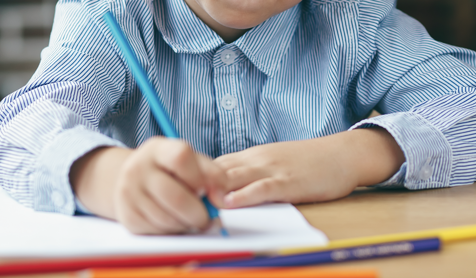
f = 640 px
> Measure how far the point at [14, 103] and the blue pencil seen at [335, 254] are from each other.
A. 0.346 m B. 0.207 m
A
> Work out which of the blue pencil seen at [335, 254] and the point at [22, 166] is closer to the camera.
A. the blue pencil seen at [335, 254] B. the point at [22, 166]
A
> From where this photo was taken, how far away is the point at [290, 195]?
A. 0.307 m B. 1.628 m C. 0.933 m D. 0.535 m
D
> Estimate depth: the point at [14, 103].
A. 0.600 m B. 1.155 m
A
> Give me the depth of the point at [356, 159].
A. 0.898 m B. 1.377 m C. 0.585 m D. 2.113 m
C
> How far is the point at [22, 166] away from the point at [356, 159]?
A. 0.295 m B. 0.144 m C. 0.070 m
A
